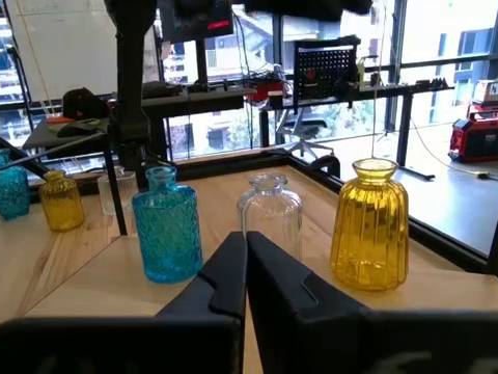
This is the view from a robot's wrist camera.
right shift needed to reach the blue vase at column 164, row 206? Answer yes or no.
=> no
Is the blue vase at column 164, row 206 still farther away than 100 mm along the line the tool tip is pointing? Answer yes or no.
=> yes
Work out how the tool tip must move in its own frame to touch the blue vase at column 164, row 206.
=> 58 mm left, 72 mm down, 196 mm forward
